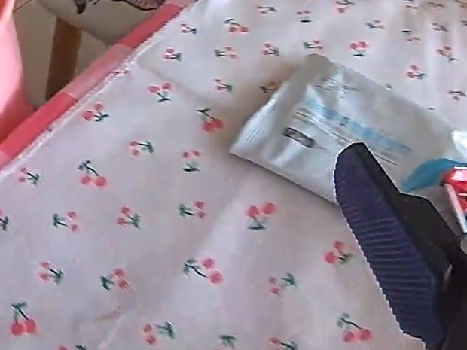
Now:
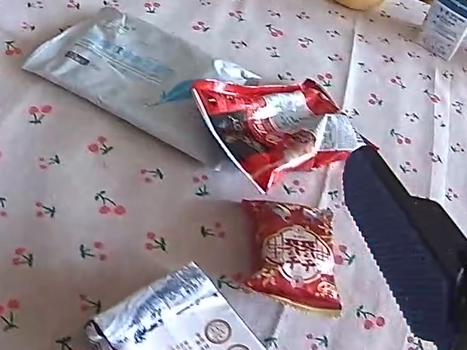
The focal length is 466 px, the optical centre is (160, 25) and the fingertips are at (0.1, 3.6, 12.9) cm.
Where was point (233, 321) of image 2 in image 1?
out of view
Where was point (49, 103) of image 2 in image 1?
[270, 200]
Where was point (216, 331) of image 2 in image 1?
out of view
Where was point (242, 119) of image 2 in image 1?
out of view
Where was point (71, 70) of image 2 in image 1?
[296, 156]
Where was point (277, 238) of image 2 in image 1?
out of view
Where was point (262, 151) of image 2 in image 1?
out of view
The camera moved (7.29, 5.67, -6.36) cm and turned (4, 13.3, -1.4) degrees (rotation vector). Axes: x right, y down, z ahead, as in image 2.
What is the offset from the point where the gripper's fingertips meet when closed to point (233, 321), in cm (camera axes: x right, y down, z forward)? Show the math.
Match in image 1: out of view, so can't triangulate
Depth ≈ 16.4 cm
Right of the camera ≈ 3.0 cm
Down from the camera ≈ 12.4 cm
Offset = (right, down, depth) - fingertips = (3.0, 12.4, 16.4) - (0.1, 3.6, 12.9) = (2.9, 8.8, 3.5) cm
Between the fingers? no
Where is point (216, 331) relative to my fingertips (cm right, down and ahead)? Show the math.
Match in image 1: out of view, so can't triangulate
Depth ≈ 16.0 cm
Right of the camera ≈ 2.3 cm
Down from the camera ≈ 12.6 cm
Offset = (right, down, depth) - fingertips = (2.3, 12.6, 16.0) - (0.1, 3.6, 12.9) = (2.2, 9.0, 3.1) cm
Between the fingers? no
